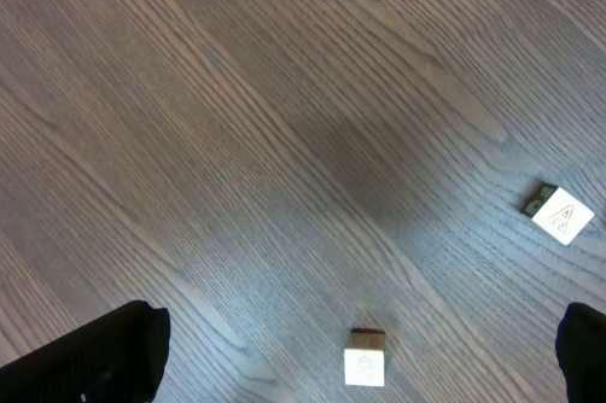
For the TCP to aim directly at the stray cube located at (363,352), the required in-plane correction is 1.3 cm right and 17.5 cm down.
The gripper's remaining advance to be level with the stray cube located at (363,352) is 14.3 cm.
